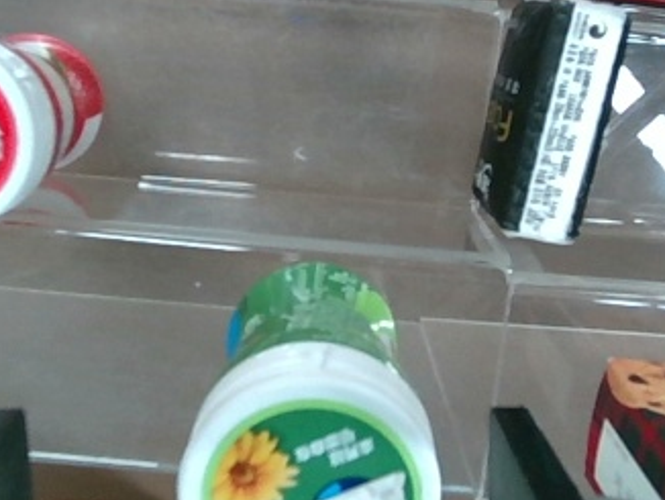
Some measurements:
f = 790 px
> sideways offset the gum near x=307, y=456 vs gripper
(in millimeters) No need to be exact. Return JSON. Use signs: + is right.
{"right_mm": 9}
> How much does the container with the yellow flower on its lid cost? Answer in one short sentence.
I can't tell its price from the photo.
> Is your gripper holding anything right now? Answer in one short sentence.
No, nothing appears to be held between the gripper's fingers.
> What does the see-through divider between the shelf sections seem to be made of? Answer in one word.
Plastic
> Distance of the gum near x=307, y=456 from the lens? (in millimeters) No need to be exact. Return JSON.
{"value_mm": 161}
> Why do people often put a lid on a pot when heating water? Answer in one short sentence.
A lid traps heat so the water boils faster.
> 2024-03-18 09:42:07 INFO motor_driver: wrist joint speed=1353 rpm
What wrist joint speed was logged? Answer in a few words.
1353 rpm
